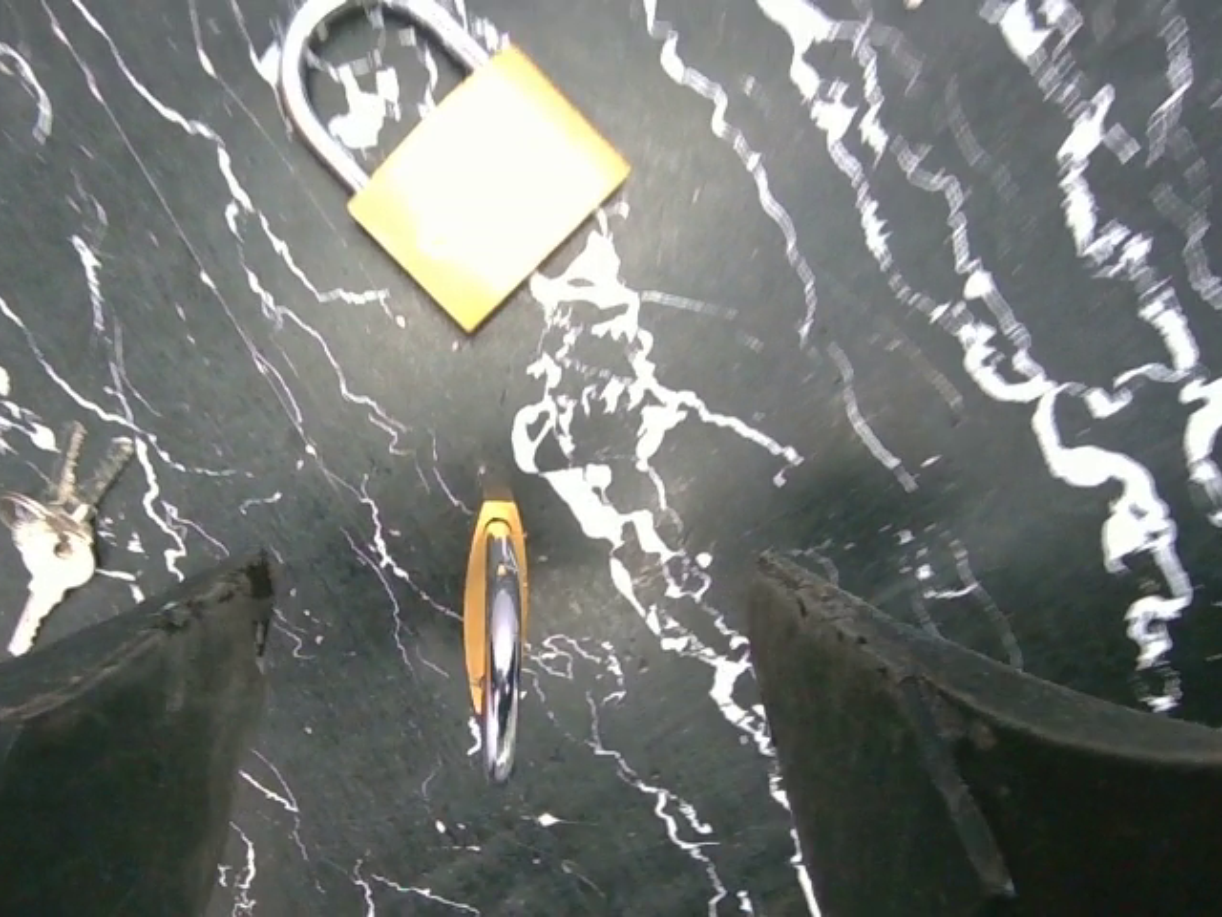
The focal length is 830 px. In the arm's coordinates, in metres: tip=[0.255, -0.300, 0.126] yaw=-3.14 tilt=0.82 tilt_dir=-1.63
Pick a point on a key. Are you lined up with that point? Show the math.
Key: at (54, 535)
Spot straight below the gripper: (493, 510)
Gap right in the picture: about -0.132 m
Gap up in the picture: about -0.009 m
Picture right, in the arm's axes = (cos(yaw), sin(yaw)) = (cos(-3.14), sin(-3.14)) = (-1.000, -0.002)
Picture up, in the arm's axes = (-sin(yaw), cos(yaw)) = (0.002, -1.000)
Move = gap right * picture right + gap up * picture up = -0.132 * (-1.000, -0.002) + (-0.009) * (0.002, -1.000) = (0.132, 0.009) m
Goal = tip + move = (0.255, -0.300) + (0.132, 0.009) = (0.387, -0.291) m
Distance to move = sqrt(0.132^2 + 0.009^2) = 0.132 m
Lined up (within 0.02 m)? 0.132 >= 0.02, so no
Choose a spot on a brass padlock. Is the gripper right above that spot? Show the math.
Brass padlock: at (491, 188)
Spot straight below the gripper: (493, 510)
Gap right in the picture: about -0.001 m
Gap up in the picture: about 0.092 m
Picture right, in the arm's axes = (cos(yaw), sin(yaw)) = (cos(-3.14), sin(-3.14)) = (-1.000, -0.002)
Picture up, in the arm's axes = (-sin(yaw), cos(yaw)) = (0.002, -1.000)
Move = gap right * picture right + gap up * picture up = -0.001 * (-1.000, -0.002) + 0.092 * (0.002, -1.000) = (0.001, -0.092) m
Goal = tip + move = (0.255, -0.300) + (0.001, -0.092) = (0.256, -0.392) m
Distance to move = sqrt(0.001^2 + (-0.092)^2) = 0.092 m
Lined up (within 0.02 m)? 0.092 >= 0.02, so no
